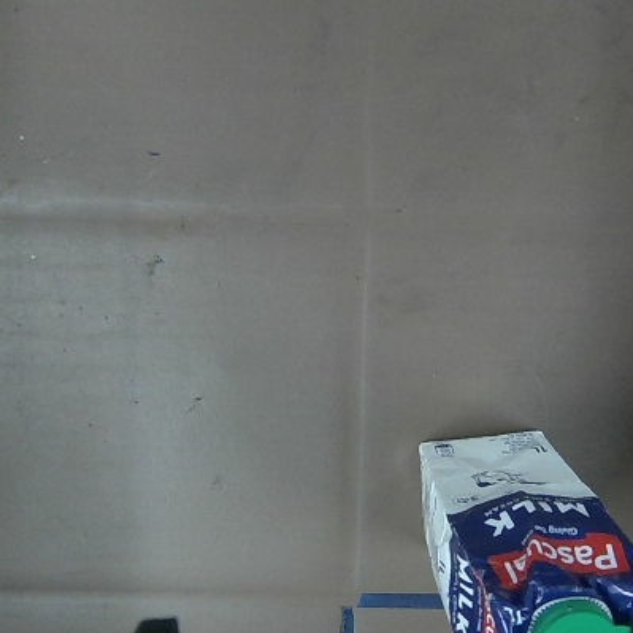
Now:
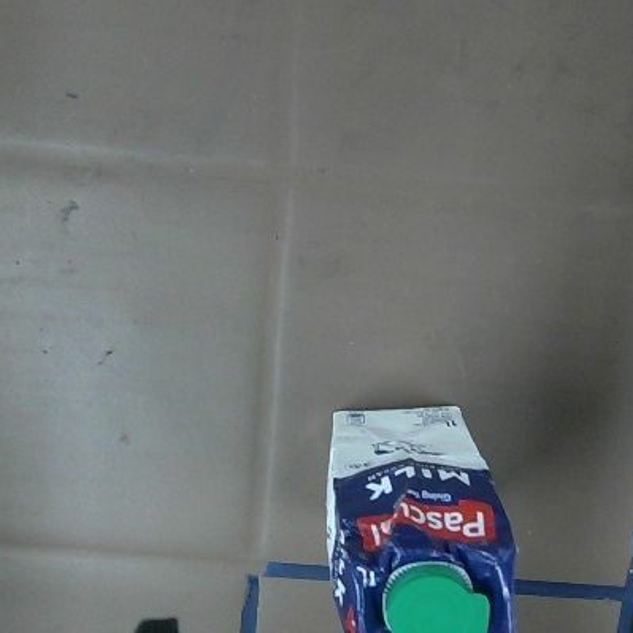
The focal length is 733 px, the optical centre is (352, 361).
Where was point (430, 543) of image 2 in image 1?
[569, 579]
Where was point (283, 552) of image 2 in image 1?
[375, 583]
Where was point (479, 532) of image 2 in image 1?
[612, 564]
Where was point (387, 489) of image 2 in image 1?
[509, 524]
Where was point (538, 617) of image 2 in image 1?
hidden
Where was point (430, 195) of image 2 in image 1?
[504, 228]
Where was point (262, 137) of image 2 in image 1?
[339, 182]
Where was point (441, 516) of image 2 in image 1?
[571, 550]
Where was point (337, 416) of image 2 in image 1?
[424, 447]
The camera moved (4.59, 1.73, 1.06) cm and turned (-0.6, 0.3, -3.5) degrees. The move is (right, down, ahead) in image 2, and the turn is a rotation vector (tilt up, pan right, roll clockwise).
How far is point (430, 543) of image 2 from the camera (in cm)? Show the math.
Same point in image 1: (569, 579)
Lens distortion: small
Without the rotation = (569, 579) rotated by (0.6, -0.3, 3.5) degrees = (551, 583)
Shift in x = 551 - 430 = 121 px
Pixels from centre = 551 - 352 = 199 px
Depth = (focal length · move right - pixels from centre · move ahead) / shift = (733 · 4.59 - 199 · 1.06) / 121 = (3364.47 - 210.94) / 121 = 3153.53 / 121 = 26.1 cm
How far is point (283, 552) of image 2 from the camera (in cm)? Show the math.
Same point in image 1: (375, 583)
Lens distortion: small
Without the rotation = (375, 583) rotated by (0.6, -0.3, 3.5) degrees = (358, 575)
Shift in x = 358 - 283 = 75 px
Pixels from centre = 358 - 352 = 6 px
Depth = (focal length · move right - pixels from centre · move ahead) / shift = (733 · 4.59 - 6 · 1.06) / 75 = (3364.47 - 6.36) / 75 = 3358.11 / 75 = 44.8 cm
